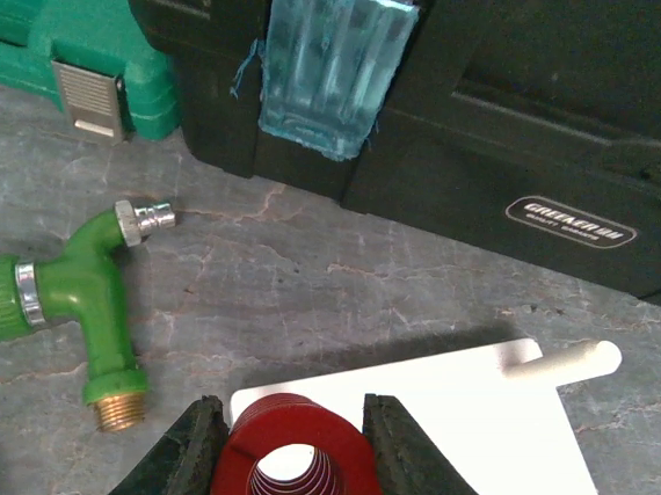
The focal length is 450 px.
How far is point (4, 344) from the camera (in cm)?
21.3
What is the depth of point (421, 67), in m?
0.160
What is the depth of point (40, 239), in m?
0.236
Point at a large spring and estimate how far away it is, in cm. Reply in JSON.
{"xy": [321, 446], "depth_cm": 8.2}
